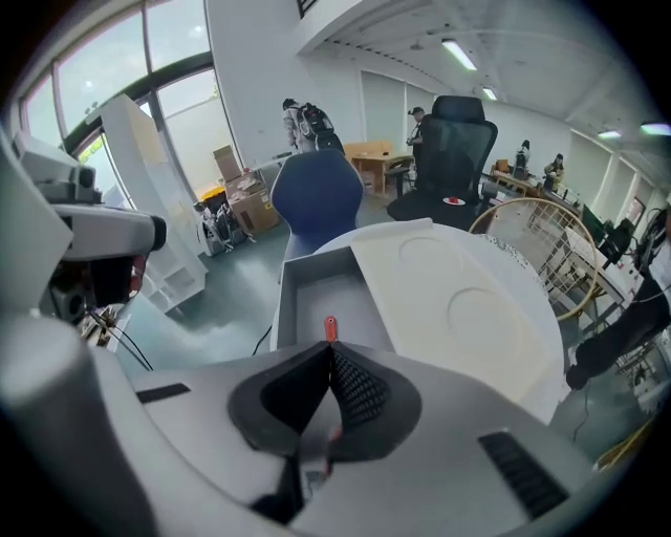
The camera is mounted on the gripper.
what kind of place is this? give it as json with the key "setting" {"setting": "indoor office or workshop"}
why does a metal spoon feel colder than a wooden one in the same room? metal conducts heat away from your hand faster than wood does.
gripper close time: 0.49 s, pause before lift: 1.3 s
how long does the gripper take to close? the gripper takes 0.49 s to close.
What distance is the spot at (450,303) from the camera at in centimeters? 13.6 cm.
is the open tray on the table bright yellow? no, the open tray is grey.
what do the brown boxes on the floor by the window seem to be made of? they look like they're made of cardboard.
